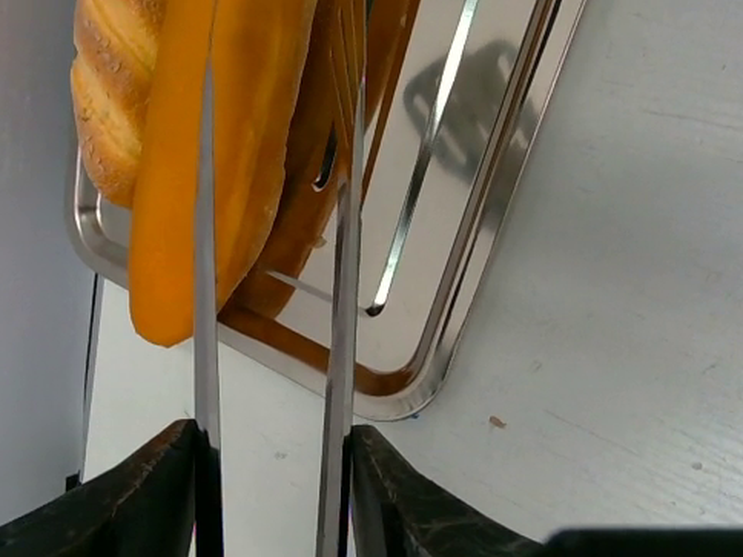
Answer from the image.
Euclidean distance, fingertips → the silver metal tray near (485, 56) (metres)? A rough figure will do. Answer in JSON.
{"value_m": 0.17}
